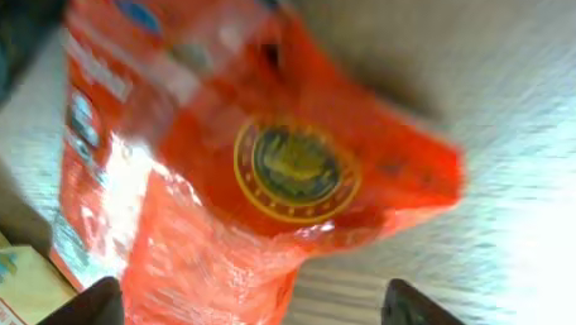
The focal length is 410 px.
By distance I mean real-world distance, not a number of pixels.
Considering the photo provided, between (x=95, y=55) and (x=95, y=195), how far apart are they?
0.05m

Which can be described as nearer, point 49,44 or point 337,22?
point 337,22

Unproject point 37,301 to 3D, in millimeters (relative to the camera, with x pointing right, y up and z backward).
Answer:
(-121, -67, -188)

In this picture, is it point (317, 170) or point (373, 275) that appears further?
point (373, 275)

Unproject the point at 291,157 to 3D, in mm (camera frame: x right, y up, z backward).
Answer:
(1, 1, -106)

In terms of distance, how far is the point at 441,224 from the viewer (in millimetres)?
136

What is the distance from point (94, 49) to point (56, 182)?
88 mm

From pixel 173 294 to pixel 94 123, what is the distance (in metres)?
0.06

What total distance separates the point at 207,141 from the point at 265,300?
5.7 cm

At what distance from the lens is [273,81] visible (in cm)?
10.5

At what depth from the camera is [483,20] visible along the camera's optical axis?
0.338 feet

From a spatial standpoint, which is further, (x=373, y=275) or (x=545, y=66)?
(x=373, y=275)

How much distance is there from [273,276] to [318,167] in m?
0.04

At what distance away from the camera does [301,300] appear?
17.0 cm

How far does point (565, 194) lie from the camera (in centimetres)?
12.1

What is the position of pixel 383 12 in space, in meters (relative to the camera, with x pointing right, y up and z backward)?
(0.024, 0.039, -0.107)

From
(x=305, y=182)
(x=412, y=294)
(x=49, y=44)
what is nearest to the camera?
(x=412, y=294)

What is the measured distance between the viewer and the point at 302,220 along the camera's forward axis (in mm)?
108

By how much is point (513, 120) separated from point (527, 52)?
18mm

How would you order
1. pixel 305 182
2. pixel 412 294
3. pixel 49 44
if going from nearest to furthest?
pixel 412 294
pixel 305 182
pixel 49 44

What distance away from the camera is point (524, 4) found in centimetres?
9.9

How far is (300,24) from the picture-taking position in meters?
0.11

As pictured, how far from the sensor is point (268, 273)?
4.84 inches
